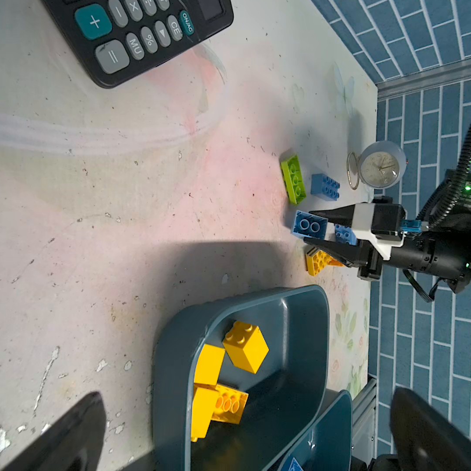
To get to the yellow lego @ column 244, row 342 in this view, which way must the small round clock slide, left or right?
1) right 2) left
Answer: 2) left
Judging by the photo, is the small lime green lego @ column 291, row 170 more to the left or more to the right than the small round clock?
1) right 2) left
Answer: 2) left
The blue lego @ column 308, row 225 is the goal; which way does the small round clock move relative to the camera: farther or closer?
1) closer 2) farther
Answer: 1) closer
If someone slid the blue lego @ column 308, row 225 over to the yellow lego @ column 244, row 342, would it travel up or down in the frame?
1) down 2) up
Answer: 1) down
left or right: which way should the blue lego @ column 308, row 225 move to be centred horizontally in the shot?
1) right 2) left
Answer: 2) left
